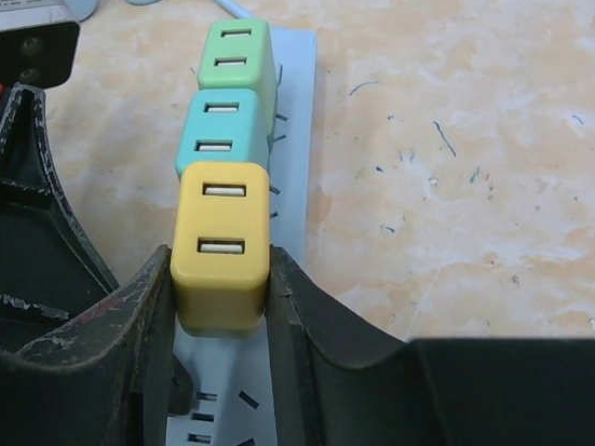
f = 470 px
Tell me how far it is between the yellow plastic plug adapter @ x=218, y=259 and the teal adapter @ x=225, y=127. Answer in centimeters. 5.5 centimeters
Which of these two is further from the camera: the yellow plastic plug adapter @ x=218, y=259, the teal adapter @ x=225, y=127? the teal adapter
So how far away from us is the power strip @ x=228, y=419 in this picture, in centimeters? 14.9 centimeters
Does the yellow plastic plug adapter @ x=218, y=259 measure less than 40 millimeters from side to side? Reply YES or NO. YES
